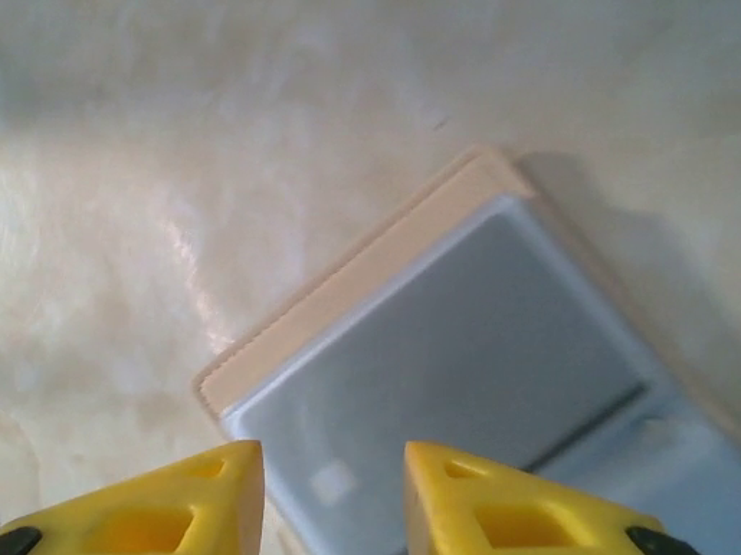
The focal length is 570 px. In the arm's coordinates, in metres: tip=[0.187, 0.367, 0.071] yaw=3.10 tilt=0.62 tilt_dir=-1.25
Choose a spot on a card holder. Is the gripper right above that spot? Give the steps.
Card holder: pixel (446, 365)
Where the gripper would land: (380, 422)
Gap right in the image ~ 0.015 m
Gap up in the image ~ 0.015 m
Image right, in the arm's axes = (cos(yaw), sin(yaw)) = (cos(3.10), sin(3.10)) = (-0.999, 0.042)
Image up, in the arm's axes = (-sin(yaw), cos(yaw)) = (-0.042, -0.999)
Move = gap right * image right + gap up * image up = 0.015 * (-0.999, 0.042) + 0.015 * (-0.042, -0.999) = (-0.016, -0.014) m
Goal = tip + move = (0.187, 0.367) + (-0.016, -0.014) = (0.171, 0.353) m
Distance to move = sqrt((-0.016)**2 + (-0.014)**2) = 0.021 m
Lined up (within 0.02 m)? 0.021 >= 0.02, so no
